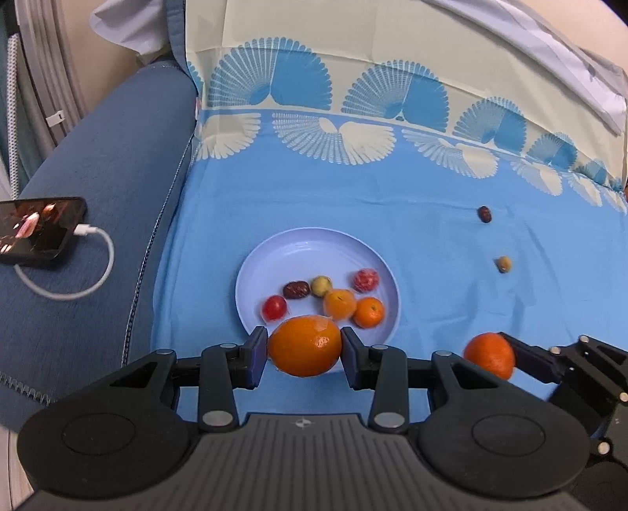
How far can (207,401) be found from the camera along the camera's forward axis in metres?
0.07

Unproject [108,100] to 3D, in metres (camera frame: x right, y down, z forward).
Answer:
(-0.348, -0.286, 0.366)

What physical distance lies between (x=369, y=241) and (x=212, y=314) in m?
0.25

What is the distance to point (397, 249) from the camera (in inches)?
16.74

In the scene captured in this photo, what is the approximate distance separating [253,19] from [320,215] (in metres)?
0.43

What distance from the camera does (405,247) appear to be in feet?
1.41

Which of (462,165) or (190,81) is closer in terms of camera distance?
(190,81)

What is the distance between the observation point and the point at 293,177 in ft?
1.65

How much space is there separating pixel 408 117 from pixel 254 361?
2.252 ft

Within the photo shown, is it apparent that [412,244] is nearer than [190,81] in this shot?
Yes

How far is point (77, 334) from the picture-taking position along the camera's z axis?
0.19 metres

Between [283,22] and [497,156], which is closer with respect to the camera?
[283,22]

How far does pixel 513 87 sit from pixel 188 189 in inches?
32.62

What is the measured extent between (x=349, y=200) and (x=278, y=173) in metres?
0.14

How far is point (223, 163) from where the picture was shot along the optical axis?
51.2cm

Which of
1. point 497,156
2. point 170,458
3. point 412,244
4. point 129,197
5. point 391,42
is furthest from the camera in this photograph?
point 497,156

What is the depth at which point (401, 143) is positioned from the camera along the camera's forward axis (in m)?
0.59

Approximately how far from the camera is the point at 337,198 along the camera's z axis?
0.48 meters

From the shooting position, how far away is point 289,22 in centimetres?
44.1

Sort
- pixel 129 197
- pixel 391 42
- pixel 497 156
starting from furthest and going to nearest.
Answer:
1. pixel 497 156
2. pixel 391 42
3. pixel 129 197

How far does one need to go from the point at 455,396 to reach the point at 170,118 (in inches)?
20.28

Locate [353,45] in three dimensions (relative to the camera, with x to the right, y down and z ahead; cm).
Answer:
(9.9, -45.6, 48.5)

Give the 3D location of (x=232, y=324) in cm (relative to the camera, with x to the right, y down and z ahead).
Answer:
(-8.6, 7.2, 32.9)
